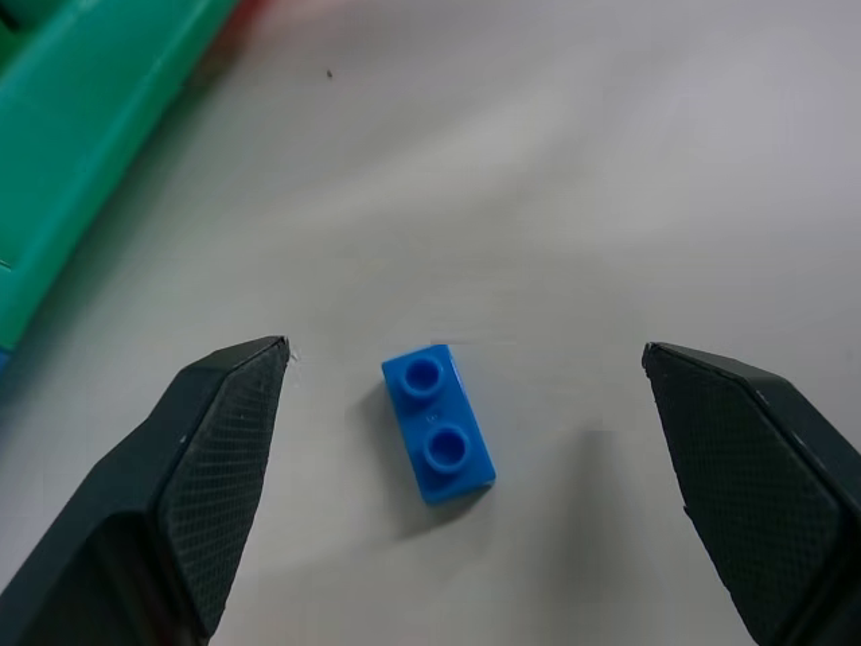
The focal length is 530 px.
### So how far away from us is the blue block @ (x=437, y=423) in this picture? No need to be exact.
12 cm

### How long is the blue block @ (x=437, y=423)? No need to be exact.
3 cm

